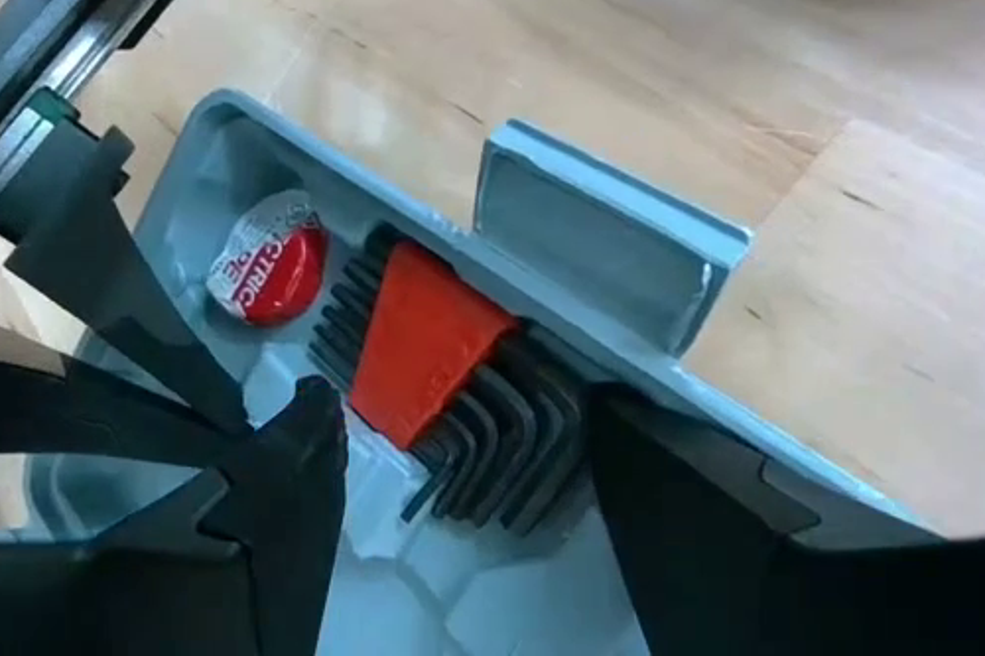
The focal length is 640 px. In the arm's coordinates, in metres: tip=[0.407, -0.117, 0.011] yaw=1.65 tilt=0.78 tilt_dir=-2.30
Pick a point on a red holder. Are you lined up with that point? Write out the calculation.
Red holder: pixel (422, 349)
Spot straight below the gripper: (496, 412)
Offset right in the picture ≈ -0.014 m
Offset up in the picture ≈ 0.012 m
Picture right, in the arm's axes = (cos(yaw), sin(yaw)) = (cos(1.65), sin(1.65)) = (-0.079, 0.997)
Picture up, in the arm's axes = (-sin(yaw), cos(yaw)) = (-0.997, -0.079)
Move = offset right × picture right + offset up × picture up = -0.014 × (-0.079, 0.997) + 0.012 × (-0.997, -0.079) = (-0.011, -0.015) m
Goal = tip + move = (0.407, -0.117) + (-0.011, -0.015) = (0.396, -0.132) m
Length of the move = √((-0.011)² + (-0.015)²) = 0.019 m
Lined up (within 0.02 m)? 0.019 < 0.02, so yes
